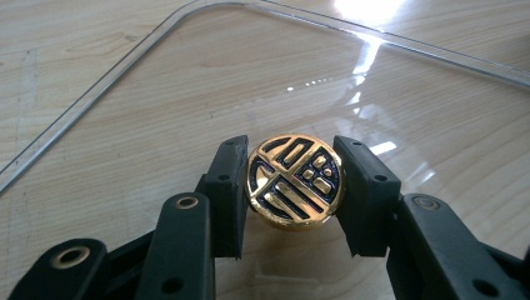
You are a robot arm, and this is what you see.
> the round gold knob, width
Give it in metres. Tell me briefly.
Something like 0.027 m.
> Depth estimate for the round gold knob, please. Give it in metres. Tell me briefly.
Around 0.075 m.
